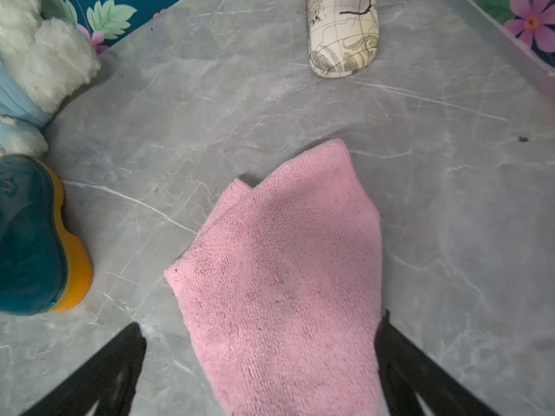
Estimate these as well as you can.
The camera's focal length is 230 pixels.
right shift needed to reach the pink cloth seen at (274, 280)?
Yes

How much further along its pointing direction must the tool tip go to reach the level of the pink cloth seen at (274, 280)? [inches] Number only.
2.5

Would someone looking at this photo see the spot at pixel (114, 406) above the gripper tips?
No

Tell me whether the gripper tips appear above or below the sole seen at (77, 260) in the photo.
Below

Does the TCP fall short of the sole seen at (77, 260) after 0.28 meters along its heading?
No

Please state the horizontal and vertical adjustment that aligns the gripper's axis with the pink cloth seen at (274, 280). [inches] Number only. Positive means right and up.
(0.6, -1.3)

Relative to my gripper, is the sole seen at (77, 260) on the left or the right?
left

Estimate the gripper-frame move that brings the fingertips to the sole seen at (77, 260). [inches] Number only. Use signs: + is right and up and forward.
(-7.3, -2.9, 5.2)

